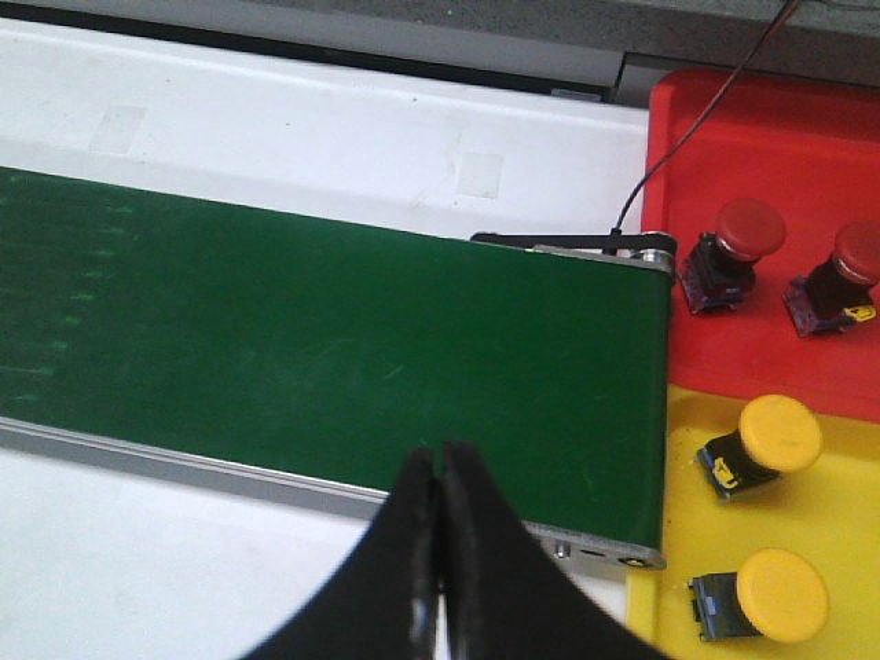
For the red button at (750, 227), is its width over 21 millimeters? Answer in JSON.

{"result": true}

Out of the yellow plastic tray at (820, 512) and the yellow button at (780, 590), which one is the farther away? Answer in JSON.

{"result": "yellow plastic tray"}

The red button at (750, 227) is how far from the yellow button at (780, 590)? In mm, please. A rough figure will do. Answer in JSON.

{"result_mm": 186}

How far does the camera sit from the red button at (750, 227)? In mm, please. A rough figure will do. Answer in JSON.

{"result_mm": 372}

